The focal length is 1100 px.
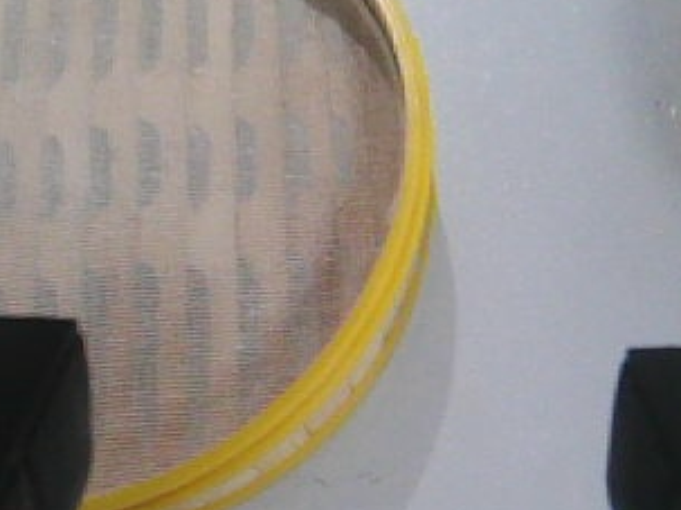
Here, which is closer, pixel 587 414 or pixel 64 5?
pixel 587 414

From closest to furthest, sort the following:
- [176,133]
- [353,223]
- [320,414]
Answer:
1. [320,414]
2. [353,223]
3. [176,133]

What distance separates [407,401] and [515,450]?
37 mm

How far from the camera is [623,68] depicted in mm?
388

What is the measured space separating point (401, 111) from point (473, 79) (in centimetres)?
6.6

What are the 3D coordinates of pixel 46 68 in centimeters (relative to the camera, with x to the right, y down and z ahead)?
(-10.2, -6.4, 37.9)

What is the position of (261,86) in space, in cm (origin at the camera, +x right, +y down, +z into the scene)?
(-2.7, -5.7, 36.9)

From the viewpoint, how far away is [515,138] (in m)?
0.384

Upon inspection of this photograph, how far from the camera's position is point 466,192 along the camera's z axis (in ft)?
1.247

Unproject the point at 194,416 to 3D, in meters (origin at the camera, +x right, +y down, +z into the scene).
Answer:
(-0.044, 0.048, 0.338)

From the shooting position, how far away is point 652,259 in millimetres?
367

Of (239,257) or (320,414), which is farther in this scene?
(239,257)

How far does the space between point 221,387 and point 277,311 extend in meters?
0.029

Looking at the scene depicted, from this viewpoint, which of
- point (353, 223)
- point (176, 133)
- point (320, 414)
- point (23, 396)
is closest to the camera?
point (23, 396)

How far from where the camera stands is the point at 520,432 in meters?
0.353

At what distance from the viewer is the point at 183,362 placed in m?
0.346

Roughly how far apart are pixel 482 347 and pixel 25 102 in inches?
6.88

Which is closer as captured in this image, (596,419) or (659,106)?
(596,419)

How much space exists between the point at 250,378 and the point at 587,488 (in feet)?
0.357

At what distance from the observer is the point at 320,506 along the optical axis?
35.3cm

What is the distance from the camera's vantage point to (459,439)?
13.96 inches

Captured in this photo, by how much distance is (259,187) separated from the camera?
14.25 inches

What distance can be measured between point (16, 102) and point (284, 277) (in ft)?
0.370
